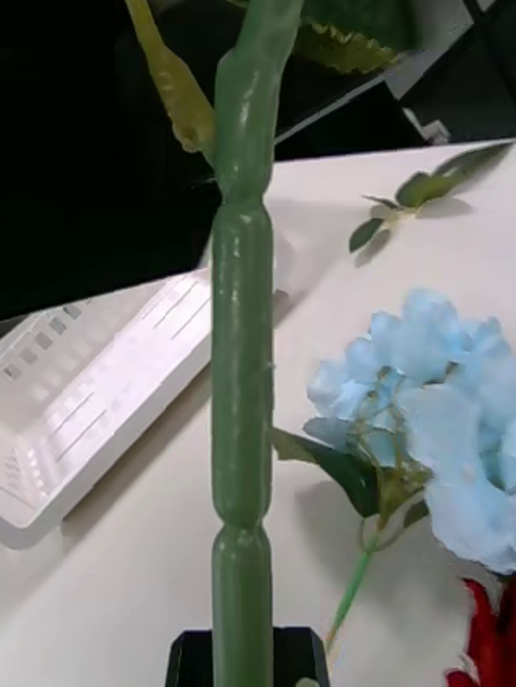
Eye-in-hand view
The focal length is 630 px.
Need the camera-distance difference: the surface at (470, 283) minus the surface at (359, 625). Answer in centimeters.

12.7

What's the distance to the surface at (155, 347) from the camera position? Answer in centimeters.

70.3

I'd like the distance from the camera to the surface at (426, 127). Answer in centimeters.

225.3

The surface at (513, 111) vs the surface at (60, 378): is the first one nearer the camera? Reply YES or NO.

NO

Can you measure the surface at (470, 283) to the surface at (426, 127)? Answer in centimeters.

199.8

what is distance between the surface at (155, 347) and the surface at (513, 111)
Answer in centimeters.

185.1

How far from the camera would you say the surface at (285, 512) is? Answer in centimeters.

40.8

